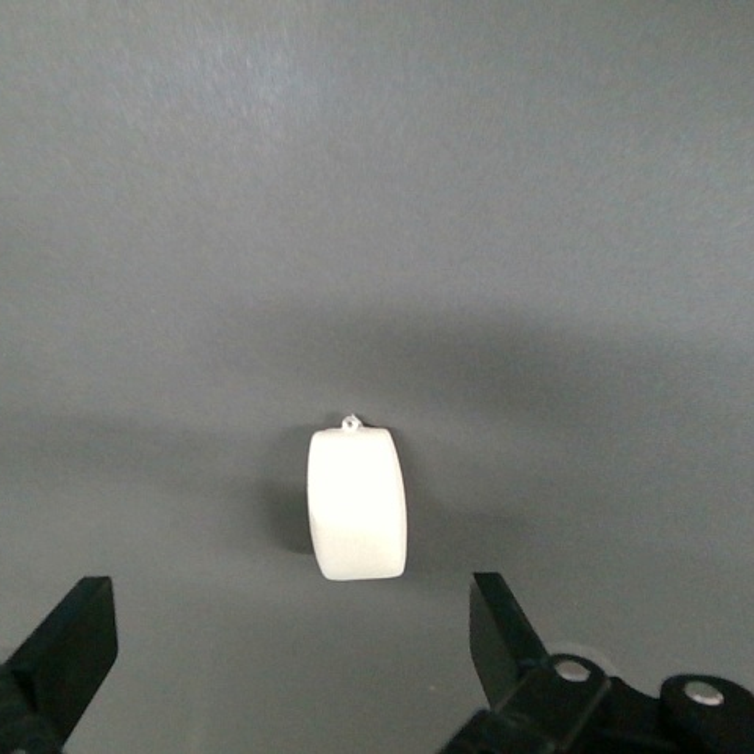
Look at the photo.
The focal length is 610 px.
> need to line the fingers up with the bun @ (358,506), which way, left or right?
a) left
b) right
b
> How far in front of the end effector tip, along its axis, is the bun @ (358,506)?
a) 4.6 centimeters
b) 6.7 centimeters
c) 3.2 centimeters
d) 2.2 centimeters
b
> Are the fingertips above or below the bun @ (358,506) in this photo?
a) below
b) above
a
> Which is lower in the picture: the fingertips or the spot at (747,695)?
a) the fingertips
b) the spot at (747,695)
b
